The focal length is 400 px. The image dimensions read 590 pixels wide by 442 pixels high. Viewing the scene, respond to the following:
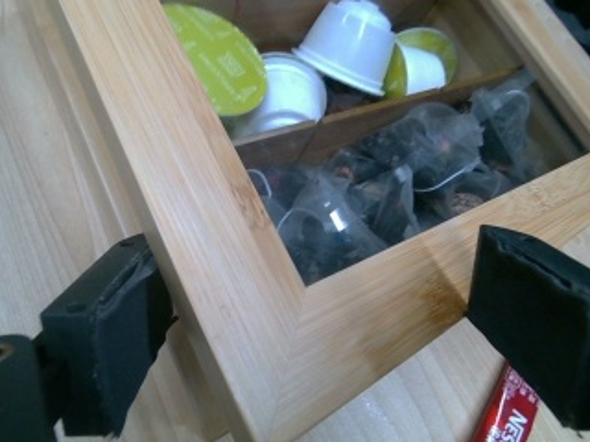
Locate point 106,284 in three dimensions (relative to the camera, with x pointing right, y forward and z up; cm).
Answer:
(-3.2, 6.7, -1.1)

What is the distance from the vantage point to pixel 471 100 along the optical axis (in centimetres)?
19.0

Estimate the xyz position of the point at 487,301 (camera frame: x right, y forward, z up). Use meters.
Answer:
(0.042, 0.088, -0.017)

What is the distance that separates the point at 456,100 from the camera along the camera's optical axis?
187mm

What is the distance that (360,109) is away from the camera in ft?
0.534

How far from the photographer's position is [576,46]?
15.68 inches

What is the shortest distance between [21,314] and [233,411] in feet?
0.435

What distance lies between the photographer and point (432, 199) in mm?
175

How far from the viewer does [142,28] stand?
91 mm

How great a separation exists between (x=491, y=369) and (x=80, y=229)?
0.225 m

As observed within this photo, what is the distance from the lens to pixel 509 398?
209 mm

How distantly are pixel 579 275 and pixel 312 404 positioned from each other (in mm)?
52

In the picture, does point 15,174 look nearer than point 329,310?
No

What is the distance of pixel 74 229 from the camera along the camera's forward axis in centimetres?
17.6

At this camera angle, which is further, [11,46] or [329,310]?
[11,46]

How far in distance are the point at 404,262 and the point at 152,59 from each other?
74mm

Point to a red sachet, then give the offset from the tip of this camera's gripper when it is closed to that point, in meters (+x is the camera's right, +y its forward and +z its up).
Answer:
(507, 422), offset (0.101, 0.090, -0.093)
